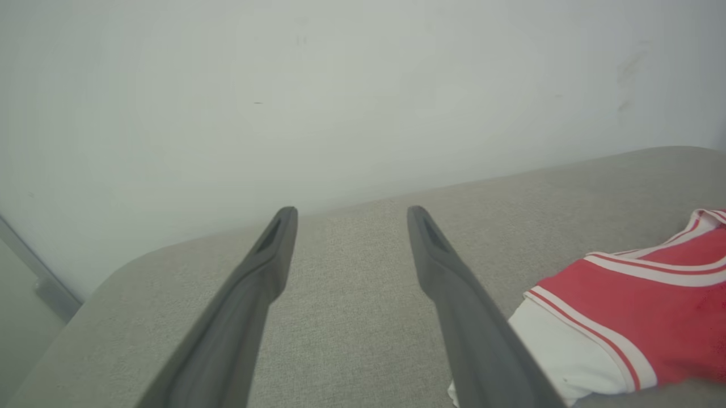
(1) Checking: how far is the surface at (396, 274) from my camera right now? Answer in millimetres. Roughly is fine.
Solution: roughly 311 mm
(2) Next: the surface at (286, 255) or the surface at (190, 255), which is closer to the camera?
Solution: the surface at (286, 255)
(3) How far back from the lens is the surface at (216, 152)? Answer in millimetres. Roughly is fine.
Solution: roughly 560 mm
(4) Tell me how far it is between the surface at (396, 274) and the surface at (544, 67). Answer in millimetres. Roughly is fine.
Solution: roughly 570 mm
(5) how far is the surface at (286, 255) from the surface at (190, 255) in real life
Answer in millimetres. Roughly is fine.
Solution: roughly 405 mm
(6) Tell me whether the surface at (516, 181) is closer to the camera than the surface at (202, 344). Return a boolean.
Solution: false
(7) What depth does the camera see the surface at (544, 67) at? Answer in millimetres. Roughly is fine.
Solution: roughly 575 mm
